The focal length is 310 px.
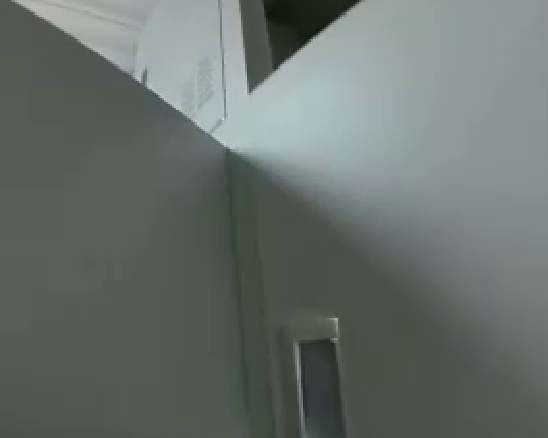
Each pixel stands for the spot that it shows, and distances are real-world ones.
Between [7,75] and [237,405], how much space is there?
212 mm

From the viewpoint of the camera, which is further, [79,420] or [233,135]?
[233,135]

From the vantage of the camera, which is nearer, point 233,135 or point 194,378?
point 194,378

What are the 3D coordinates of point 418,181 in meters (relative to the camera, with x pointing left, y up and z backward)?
(-0.062, 0.018, -0.132)

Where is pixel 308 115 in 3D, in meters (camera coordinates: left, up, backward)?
(-0.021, 0.063, -0.192)

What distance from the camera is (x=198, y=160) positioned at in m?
0.21

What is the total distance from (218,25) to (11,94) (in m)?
0.26

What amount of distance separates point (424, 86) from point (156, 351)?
0.18m

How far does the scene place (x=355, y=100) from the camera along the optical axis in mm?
165

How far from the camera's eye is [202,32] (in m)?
0.35

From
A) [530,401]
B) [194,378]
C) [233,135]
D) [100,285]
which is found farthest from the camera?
[233,135]

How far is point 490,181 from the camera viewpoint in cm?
10.9

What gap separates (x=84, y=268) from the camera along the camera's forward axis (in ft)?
0.38

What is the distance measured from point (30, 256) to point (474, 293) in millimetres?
165

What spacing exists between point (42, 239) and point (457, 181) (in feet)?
0.53

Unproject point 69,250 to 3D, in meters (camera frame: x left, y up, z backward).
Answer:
(0.082, -0.010, -0.113)

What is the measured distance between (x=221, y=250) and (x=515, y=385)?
179 millimetres

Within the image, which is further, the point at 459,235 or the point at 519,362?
the point at 459,235

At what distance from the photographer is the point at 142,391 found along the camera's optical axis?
0.12m

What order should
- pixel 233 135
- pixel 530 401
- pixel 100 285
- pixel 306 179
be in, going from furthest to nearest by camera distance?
pixel 233 135 > pixel 306 179 > pixel 100 285 > pixel 530 401

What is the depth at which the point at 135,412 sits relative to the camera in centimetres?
11.4

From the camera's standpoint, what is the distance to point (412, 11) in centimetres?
14.8

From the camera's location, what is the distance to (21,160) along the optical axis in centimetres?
10.3
